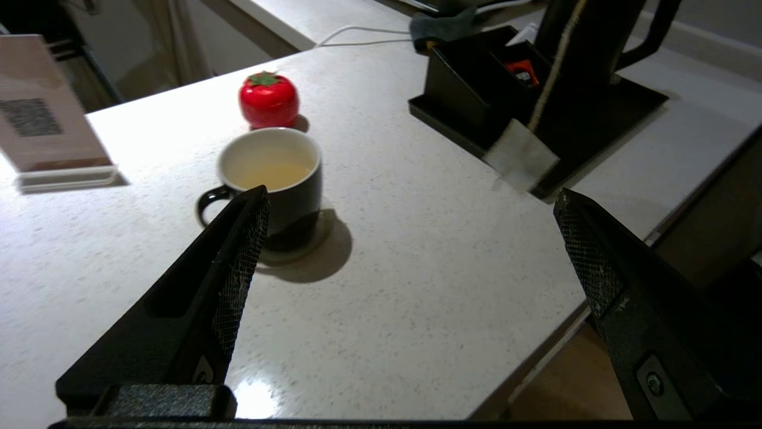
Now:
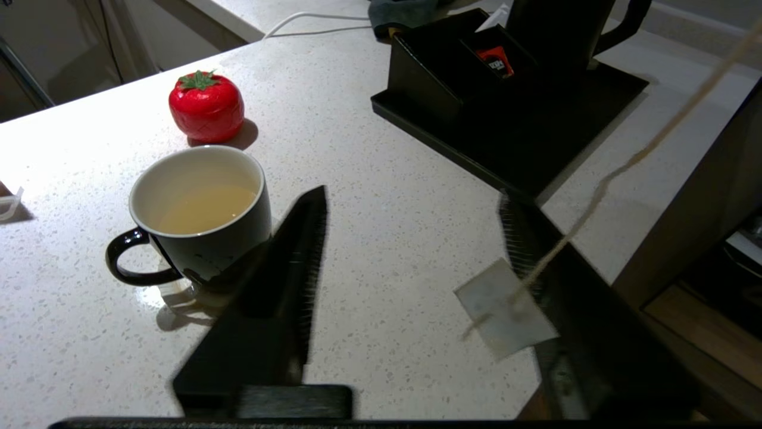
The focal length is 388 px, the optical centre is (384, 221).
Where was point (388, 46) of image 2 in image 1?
[426, 58]
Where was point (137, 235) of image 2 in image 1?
[222, 191]
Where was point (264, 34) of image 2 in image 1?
[315, 44]
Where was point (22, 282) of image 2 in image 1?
[122, 231]
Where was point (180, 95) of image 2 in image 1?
[248, 90]
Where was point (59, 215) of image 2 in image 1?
[147, 183]
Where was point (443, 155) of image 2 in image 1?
[470, 153]
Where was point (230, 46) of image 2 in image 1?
[283, 54]
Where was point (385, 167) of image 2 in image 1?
[418, 160]
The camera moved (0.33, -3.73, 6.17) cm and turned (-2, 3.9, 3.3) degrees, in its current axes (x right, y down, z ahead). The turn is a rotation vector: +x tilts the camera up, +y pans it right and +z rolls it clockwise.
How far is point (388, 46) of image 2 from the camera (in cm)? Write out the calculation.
Match in image 1: (426, 58)
Lens distortion: small
Corrected for the turn = (426, 58) rotated by (2, -3.9, -3.3) degrees = (390, 41)
Shift in y = 41 - 46 = -5 px, too small to triangulate
Estimated depth ≈ 64.9 cm
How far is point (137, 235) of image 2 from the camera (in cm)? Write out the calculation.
Match in image 1: (222, 191)
Lens distortion: small
Corrected for the turn = (222, 191) rotated by (2, -3.9, -3.3) degrees = (188, 187)
Shift in x = 188 - 137 = 51 px
Pixels from centre = 188 - 384 = -196 px
Depth = (focal length × move right - pixels from centre × move ahead) / shift = (388 × 0.33 - (-196) × 6.17) / 51 = (128.04 - (-1209.32)) / 51 = 1337.36 / 51 = 26.2 cm
